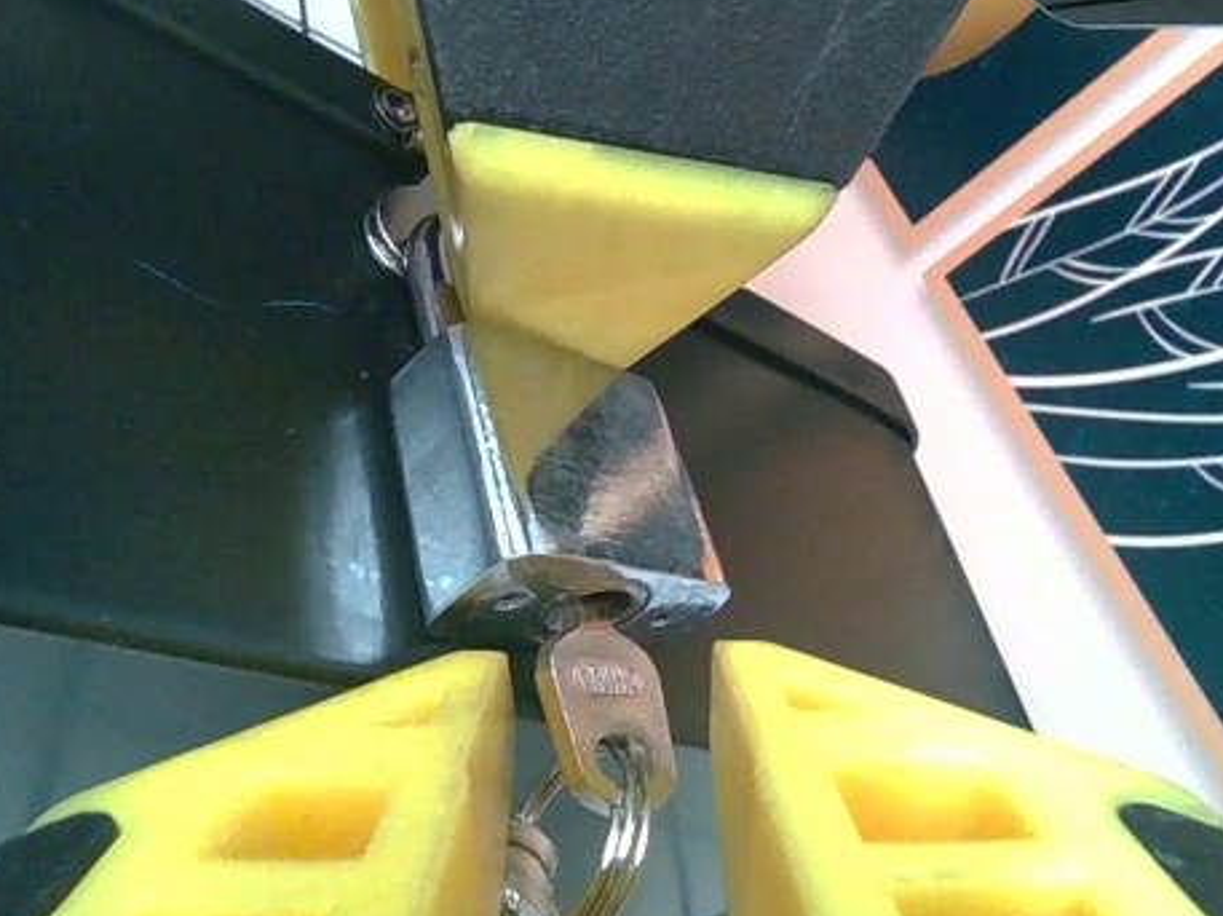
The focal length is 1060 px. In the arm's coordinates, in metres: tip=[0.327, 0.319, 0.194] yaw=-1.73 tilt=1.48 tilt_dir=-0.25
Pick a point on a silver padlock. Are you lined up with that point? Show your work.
Silver padlock: pixel (549, 499)
Where the gripper would land, going straight down: (606, 701)
Offset right in the image: about -0.014 m
Offset up in the image: about 0.010 m
Image right, in the arm's axes = (cos(yaw), sin(yaw)) = (cos(-1.73), sin(-1.73)) = (-0.159, -0.987)
Image up, in the arm's axes = (-sin(yaw), cos(yaw)) = (0.987, -0.159)
Move = offset right * image right + offset up * image up = -0.014 * (-0.159, -0.987) + 0.010 * (0.987, -0.159) = (0.012, 0.012) m
Target = tip + move = (0.327, 0.319) + (0.012, 0.012) = (0.339, 0.331) m
Distance to move = sqrt(0.012^2 + 0.012^2) = 0.017 m
Lined up (within 0.02 m)? 0.017 < 0.02, so yes
